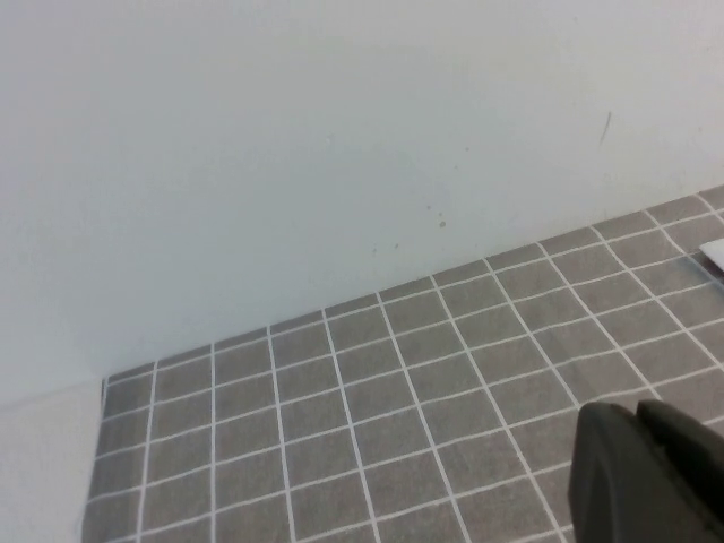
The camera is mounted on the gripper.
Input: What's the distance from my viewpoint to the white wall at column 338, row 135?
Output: 50.4 centimetres
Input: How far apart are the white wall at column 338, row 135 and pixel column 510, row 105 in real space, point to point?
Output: 13.5 centimetres
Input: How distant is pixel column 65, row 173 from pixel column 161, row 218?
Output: 7.3 centimetres
